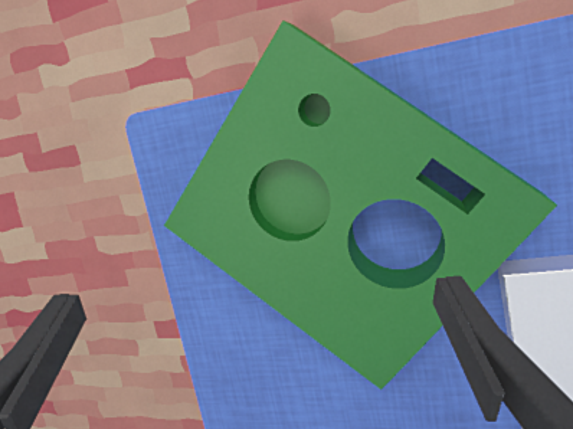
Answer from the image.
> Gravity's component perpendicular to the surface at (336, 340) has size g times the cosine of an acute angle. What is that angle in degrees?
0 degrees
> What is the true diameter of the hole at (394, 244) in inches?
2 in
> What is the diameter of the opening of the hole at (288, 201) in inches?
2 in
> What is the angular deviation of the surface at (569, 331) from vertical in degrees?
90 degrees
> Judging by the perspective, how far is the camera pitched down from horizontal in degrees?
67 degrees
